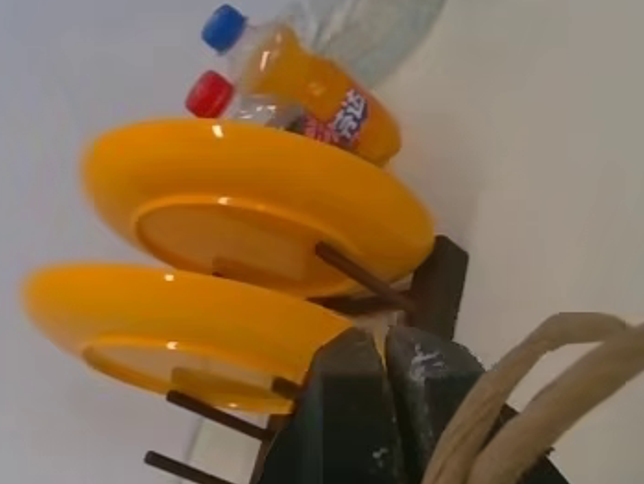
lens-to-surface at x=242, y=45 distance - 48.0 cm
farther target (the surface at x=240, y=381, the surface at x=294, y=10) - the surface at x=294, y=10
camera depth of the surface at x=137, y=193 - 35.5 cm
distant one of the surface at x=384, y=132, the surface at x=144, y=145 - the surface at x=384, y=132
